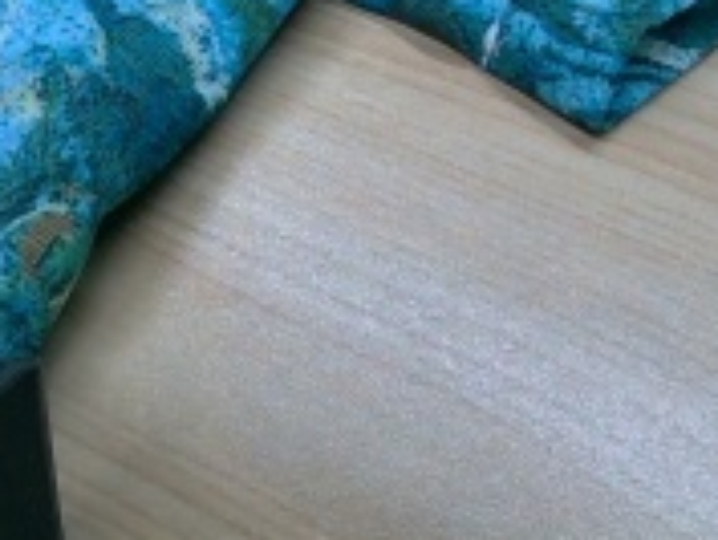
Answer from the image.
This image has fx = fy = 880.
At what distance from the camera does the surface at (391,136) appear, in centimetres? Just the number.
12.3
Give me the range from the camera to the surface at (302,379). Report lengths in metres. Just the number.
0.105
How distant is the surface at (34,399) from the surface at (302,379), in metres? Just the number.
0.034
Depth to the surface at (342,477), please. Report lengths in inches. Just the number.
3.9
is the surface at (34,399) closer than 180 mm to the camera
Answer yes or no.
yes
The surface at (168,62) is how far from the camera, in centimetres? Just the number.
11.4
